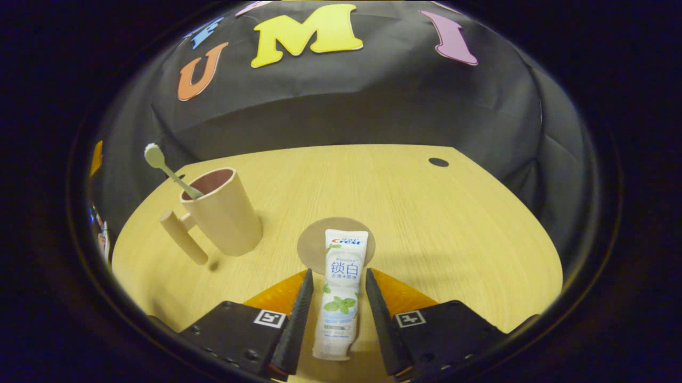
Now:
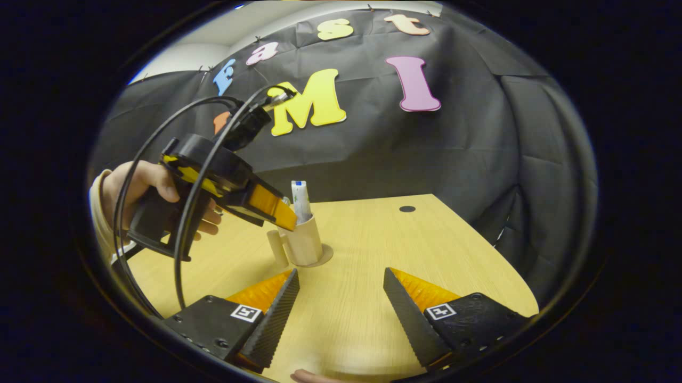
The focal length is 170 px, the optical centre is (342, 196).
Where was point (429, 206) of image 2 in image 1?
[461, 162]
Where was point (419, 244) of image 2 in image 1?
[482, 216]
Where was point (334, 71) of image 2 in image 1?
[351, 6]
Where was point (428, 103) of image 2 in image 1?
[465, 57]
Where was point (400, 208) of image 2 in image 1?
[430, 160]
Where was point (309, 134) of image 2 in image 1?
[307, 63]
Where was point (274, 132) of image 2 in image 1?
[254, 63]
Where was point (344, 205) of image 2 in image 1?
[353, 153]
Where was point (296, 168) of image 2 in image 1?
[284, 102]
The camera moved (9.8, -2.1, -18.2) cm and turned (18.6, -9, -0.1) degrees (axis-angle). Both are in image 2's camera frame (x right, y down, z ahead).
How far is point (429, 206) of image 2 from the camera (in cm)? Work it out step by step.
In image 1: (461, 162)
Lens distortion: too large to triangulate
Depth ~ 52.8 cm
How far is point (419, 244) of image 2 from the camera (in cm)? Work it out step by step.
In image 1: (482, 216)
Lens distortion: too large to triangulate
Depth ~ 33.4 cm
